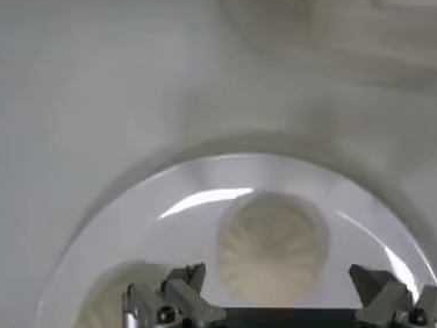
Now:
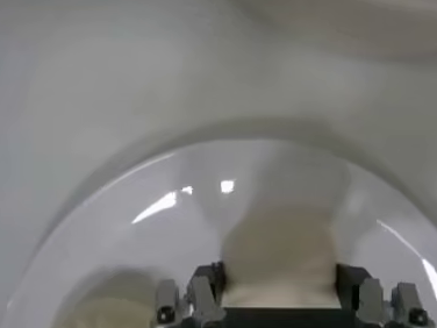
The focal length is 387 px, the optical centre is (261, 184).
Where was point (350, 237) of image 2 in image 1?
[335, 238]
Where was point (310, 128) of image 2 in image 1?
[302, 142]
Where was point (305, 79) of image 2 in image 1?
[298, 100]
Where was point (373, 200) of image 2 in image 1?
[355, 205]
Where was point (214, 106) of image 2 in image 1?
[219, 123]
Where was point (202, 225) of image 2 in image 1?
[208, 225]
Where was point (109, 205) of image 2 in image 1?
[129, 208]
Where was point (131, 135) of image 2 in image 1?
[148, 148]
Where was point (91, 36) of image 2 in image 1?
[114, 63]
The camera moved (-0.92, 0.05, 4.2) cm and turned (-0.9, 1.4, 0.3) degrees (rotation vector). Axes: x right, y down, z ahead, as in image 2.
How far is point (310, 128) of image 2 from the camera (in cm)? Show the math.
Same point in image 1: (302, 142)
Lens distortion: small
Without the rotation = (302, 142) rotated by (0.9, -1.4, -0.3) degrees = (292, 136)
Parallax in x = 292 - 310 = -18 px
Pixels from centre = 292 - 261 = 31 px
Depth = (focal length * move right - pixels from centre * move ahead) / parallax = (387 * (-0.92) - 31 * 4.2) / (-18) = (-356.04 - 130.2) / (-18) = -486.24 / (-18) = 27.0 cm
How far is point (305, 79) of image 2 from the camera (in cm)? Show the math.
Same point in image 1: (298, 100)
Lens distortion: small
Without the rotation = (298, 100) rotated by (0.9, -1.4, -0.3) degrees = (288, 94)
Parallax in x = 288 - 305 = -17 px
Pixels from centre = 288 - 261 = 27 px
Depth = (focal length * move right - pixels from centre * move ahead) / parallax = (387 * (-0.92) - 27 * 4.2) / (-17) = (-356.04 - 113.4) / (-17) = -469.44 / (-17) = 27.6 cm
